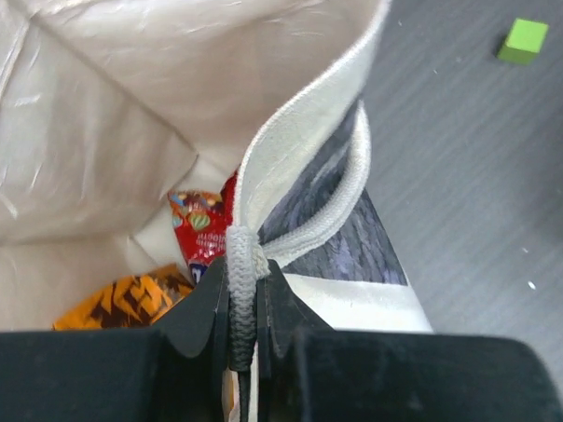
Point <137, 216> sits 36.2 cm from the camera.
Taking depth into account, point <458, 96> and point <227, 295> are 34.5 cm apart.
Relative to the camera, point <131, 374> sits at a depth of 3.3 cm.
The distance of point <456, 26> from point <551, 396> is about 41.6 cm.
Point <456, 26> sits 38.0 cm from the camera.
